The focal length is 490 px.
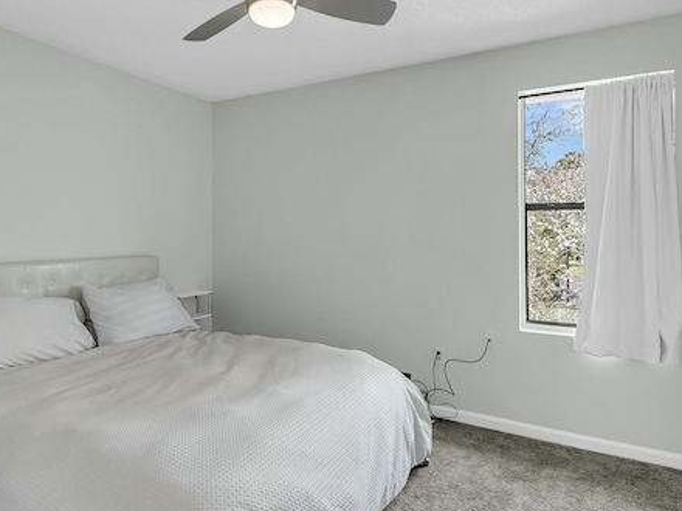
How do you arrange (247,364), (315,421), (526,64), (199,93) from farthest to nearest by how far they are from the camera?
(199,93)
(526,64)
(247,364)
(315,421)

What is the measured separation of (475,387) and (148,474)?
2.37m

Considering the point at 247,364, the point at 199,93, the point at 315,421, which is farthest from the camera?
the point at 199,93

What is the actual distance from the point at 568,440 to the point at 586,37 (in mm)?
2391

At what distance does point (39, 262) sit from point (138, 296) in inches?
24.0

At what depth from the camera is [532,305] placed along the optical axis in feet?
10.6

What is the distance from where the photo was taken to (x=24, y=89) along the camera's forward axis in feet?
9.48

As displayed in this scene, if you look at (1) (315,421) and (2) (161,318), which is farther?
(2) (161,318)

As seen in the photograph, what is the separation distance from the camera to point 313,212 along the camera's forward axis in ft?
12.7

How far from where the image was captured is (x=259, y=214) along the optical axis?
4.13 meters

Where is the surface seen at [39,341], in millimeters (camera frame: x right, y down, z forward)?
(-1574, 447, 2530)

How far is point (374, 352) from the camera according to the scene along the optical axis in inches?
144

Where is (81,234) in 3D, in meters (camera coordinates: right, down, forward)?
(-1.76, -0.14, 3.26)

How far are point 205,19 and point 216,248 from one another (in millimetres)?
2158

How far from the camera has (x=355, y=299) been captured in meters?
3.71

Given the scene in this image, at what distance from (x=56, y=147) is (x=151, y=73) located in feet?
2.93

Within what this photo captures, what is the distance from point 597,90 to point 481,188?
84 cm

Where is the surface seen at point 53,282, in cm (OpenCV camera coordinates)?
(-179, 17, 301)

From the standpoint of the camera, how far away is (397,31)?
9.30ft

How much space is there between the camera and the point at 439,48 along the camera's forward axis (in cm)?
310

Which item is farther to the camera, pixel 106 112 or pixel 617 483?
pixel 106 112

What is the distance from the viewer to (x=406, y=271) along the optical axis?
3500mm

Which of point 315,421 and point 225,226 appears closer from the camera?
point 315,421
